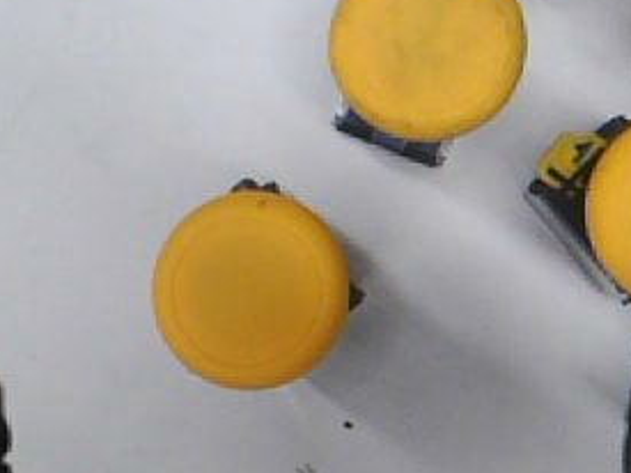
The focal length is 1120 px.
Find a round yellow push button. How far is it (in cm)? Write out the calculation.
Location: (253, 269)
Edges: (251, 191), (251, 386)
Span in pixels = 386 - 191 = 195 px
Actual span ≈ 3.7 cm
Depth = focal length * actual span / span in pixels = 1120 * 3.7 / 195 = 21.3 cm
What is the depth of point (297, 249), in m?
0.21
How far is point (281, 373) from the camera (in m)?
0.21
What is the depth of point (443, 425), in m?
0.29
